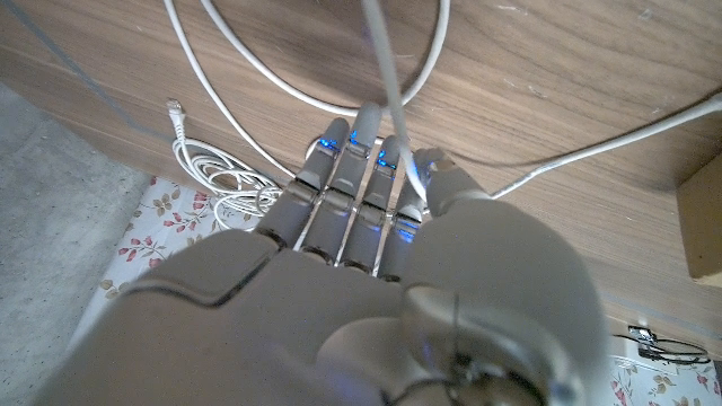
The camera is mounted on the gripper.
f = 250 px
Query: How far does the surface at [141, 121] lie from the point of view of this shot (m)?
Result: About 0.366 m from the camera.
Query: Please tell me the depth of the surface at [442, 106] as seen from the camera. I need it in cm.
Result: I'd say 18.7 cm.
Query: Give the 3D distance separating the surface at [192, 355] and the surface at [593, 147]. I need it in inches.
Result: About 9.6 in apart.
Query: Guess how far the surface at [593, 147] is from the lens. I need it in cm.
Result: Looks like 17.8 cm.
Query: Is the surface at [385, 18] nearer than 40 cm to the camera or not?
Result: yes
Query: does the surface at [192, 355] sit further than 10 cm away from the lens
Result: no
